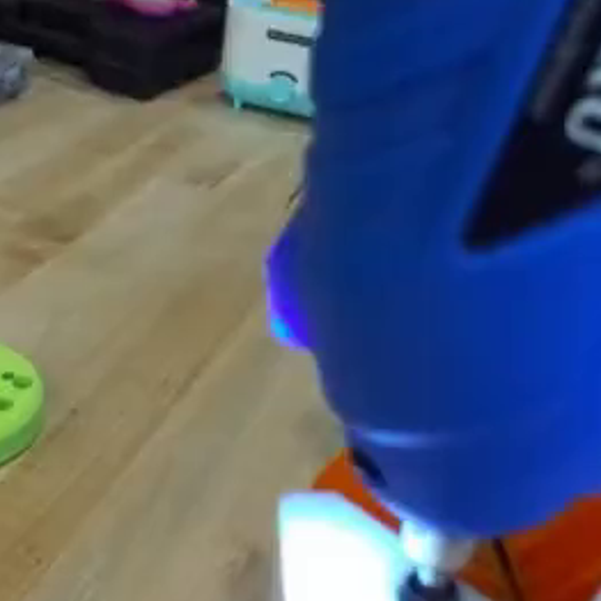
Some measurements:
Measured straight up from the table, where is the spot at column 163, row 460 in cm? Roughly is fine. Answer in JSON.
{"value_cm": 0}

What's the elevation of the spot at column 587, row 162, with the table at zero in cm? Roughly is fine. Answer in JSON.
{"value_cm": 25}

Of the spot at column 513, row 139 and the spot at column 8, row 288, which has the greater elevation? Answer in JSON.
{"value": "spot at column 513, row 139"}

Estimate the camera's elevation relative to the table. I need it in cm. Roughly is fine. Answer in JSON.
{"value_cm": 28}

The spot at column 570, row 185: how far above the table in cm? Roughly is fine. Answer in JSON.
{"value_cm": 25}

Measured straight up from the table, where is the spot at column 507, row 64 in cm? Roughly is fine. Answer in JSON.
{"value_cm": 26}

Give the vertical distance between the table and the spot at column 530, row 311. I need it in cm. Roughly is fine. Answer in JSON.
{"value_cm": 24}

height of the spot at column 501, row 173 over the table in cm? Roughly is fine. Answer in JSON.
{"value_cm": 25}

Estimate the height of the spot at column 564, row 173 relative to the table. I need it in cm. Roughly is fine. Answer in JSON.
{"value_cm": 25}

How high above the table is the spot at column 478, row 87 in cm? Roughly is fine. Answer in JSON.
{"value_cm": 26}

